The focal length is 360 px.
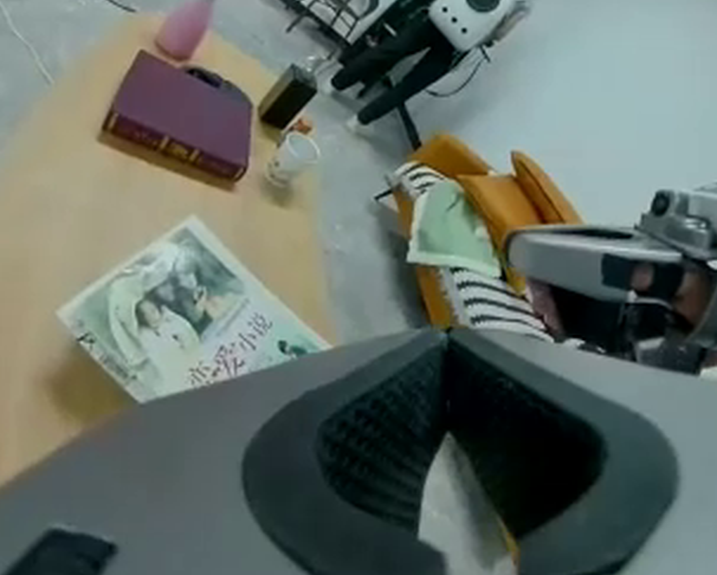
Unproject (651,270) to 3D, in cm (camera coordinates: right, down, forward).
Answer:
(16.3, 0.2, 16.4)

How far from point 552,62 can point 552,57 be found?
43mm

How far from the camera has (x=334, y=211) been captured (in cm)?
154.9

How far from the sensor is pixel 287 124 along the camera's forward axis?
0.73 metres

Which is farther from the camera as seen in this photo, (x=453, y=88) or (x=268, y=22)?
(x=453, y=88)

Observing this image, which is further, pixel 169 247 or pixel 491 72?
pixel 491 72

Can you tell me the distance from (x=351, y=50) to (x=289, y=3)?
669 mm

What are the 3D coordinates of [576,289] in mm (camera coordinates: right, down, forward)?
(124, 8, 188)

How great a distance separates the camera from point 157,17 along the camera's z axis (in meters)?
0.59

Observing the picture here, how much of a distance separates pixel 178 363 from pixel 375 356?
279 millimetres

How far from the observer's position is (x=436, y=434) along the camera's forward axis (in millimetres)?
114

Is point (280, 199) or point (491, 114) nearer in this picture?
point (280, 199)

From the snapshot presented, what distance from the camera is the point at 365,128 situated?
2.07 m

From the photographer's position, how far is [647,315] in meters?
0.18

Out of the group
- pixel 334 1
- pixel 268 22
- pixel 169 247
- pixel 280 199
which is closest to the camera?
pixel 169 247

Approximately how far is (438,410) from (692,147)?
6.121ft

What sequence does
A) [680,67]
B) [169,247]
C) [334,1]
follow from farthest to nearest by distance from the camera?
[334,1]
[680,67]
[169,247]

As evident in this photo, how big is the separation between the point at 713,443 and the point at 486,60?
2.86 meters

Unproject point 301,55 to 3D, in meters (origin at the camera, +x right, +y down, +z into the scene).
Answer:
(-0.448, -1.489, 2.068)

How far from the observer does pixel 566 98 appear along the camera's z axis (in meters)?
1.64

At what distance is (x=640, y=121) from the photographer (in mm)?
1294

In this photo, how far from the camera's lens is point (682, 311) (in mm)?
168

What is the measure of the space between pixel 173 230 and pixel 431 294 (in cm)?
105.6
